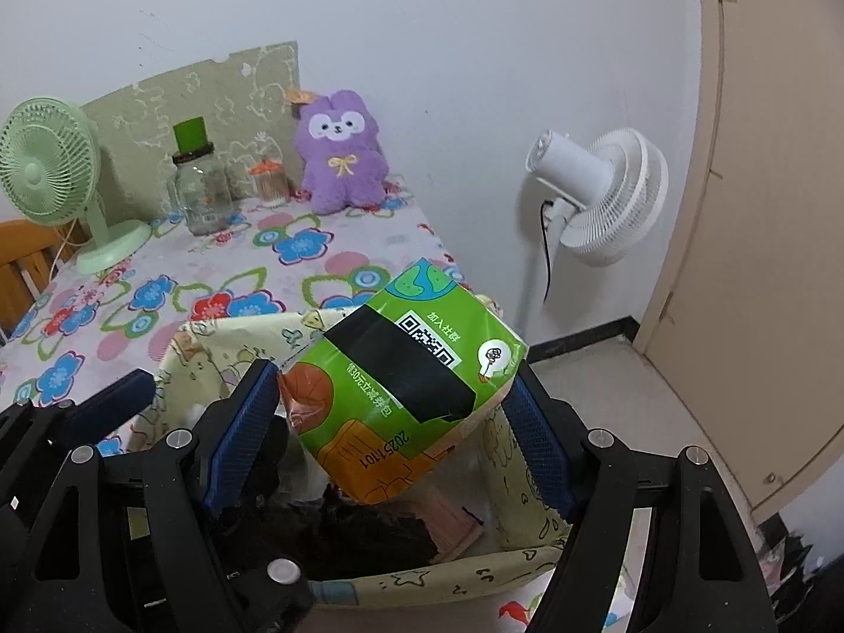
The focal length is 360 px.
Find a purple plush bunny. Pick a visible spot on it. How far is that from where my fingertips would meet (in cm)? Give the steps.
Where the fingertips would meet: pixel (392, 371), depth ≈ 12.9 cm
Purple plush bunny: pixel (343, 150), depth ≈ 53.7 cm
Ahead = object depth − fingertip depth = 53.7 − 12.9 = 40.8 cm
Right of the fingertips ≈ -7.3 cm
Down from the fingertips ≈ -22.3 cm
Straight-line distance = √(ahead² + right² + down²) = √(40.8² + (-7.3)² + (-22.3)²) = 47.1 cm
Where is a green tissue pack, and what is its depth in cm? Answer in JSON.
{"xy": [411, 380], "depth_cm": 10.0}
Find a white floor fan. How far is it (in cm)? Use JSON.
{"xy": [605, 191], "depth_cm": 56.8}
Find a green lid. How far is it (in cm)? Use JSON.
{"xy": [190, 135], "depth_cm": 46.5}
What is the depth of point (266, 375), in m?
0.104
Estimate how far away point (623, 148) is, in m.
0.550
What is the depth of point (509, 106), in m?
0.662
